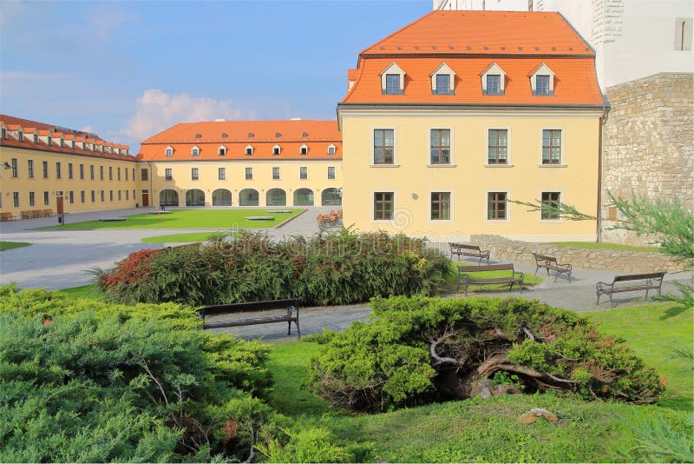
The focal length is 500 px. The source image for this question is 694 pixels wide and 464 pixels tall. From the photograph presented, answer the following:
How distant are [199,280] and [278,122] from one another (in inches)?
2312

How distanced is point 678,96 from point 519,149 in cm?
693

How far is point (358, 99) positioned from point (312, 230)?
901 cm

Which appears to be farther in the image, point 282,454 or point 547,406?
point 547,406

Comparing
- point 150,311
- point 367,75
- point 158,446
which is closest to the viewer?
point 158,446

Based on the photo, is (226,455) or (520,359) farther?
(520,359)

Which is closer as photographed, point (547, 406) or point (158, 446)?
point (158, 446)

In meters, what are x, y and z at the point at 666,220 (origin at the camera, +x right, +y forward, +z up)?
(1.54, 2.43, 0.06)

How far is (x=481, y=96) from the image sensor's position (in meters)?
25.0

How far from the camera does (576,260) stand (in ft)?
60.2

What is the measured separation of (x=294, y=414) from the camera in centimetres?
559

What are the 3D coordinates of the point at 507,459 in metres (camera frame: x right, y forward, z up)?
(1.20, 3.77, -1.70)

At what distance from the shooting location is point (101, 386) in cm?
371

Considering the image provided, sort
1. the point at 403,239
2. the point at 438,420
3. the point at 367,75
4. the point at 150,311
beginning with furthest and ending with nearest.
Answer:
the point at 367,75
the point at 403,239
the point at 150,311
the point at 438,420

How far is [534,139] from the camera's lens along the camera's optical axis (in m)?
25.3

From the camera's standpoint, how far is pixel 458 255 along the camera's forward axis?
18453 millimetres

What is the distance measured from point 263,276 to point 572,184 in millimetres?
19366

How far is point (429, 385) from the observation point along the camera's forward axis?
17.2 feet

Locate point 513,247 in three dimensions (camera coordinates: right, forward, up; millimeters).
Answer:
(6490, 19594, -590)

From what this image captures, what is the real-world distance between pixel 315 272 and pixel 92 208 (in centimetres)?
5146

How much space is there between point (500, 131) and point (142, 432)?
2469 centimetres

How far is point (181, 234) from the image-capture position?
28.9 meters

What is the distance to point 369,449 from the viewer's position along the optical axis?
353cm
